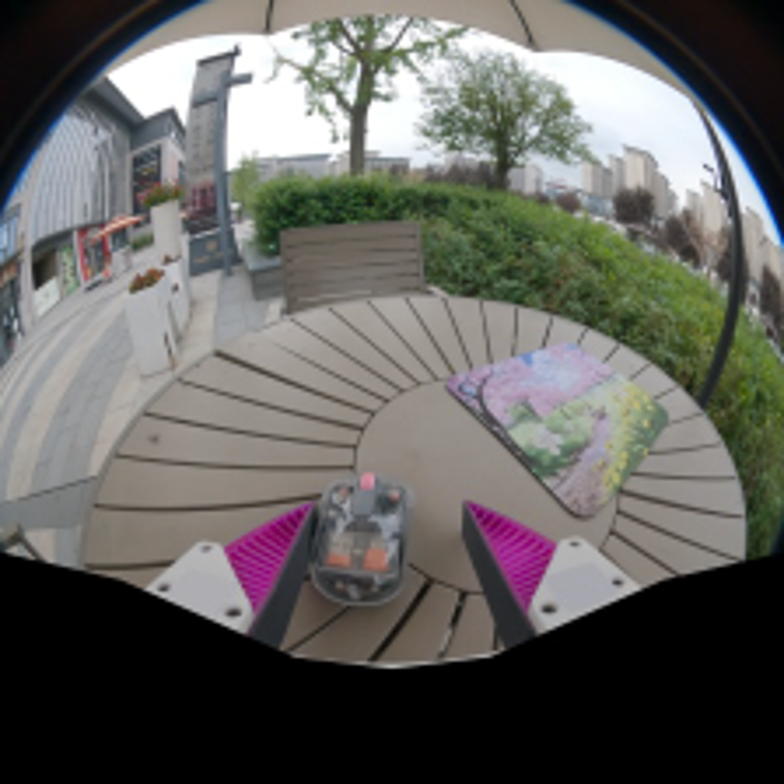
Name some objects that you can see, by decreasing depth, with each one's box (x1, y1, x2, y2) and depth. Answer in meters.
1. green tree: [231, 150, 259, 214]; 3.657 m
2. white flower planter: [150, 200, 182, 259]; 3.372 m
3. white flower planter: [161, 259, 189, 340]; 2.370 m
4. white flower planter: [126, 276, 178, 374]; 1.591 m
5. brown slatted chair: [280, 220, 441, 315]; 0.946 m
6. floral mouse pad: [448, 343, 668, 518]; 0.289 m

